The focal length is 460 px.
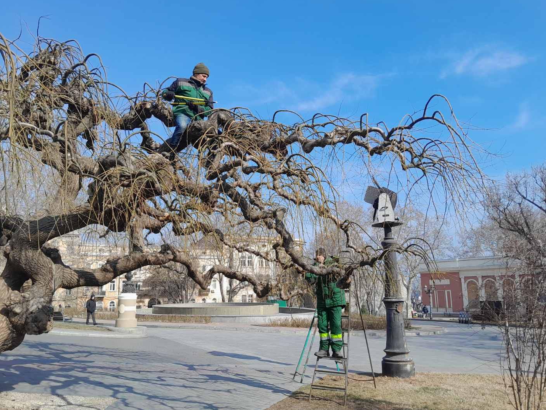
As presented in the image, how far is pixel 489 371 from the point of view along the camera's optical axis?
9998 millimetres

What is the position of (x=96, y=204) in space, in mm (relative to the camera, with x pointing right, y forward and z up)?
(-2032, 5241, 2)

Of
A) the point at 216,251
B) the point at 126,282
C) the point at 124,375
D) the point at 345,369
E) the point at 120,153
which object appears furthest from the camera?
the point at 126,282

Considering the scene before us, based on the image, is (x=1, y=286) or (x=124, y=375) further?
(x=124, y=375)

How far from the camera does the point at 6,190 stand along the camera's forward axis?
3.19m

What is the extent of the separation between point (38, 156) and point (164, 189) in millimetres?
1150

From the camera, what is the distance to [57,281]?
6237 millimetres

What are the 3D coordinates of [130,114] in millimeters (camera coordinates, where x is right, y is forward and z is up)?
(-1930, 6186, 1226)

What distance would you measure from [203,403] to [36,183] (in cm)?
427

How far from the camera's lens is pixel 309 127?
5.61 m

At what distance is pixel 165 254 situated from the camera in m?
6.32

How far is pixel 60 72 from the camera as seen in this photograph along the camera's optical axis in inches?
219

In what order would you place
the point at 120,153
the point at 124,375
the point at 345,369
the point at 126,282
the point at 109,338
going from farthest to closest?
the point at 126,282 → the point at 109,338 → the point at 124,375 → the point at 345,369 → the point at 120,153

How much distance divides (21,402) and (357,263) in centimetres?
496

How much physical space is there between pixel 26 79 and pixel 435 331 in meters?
21.0

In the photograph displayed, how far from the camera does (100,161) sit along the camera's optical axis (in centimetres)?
459

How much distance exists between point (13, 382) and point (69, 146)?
5.12 m

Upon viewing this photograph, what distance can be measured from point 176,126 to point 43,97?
5.45 ft

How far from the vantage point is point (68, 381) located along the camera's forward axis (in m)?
7.76

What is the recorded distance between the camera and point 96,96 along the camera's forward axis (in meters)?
4.96

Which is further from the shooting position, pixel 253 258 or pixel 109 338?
pixel 109 338

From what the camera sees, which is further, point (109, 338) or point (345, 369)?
point (109, 338)

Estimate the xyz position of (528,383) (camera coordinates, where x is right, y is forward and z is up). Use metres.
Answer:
(2.94, 5.41, -2.05)
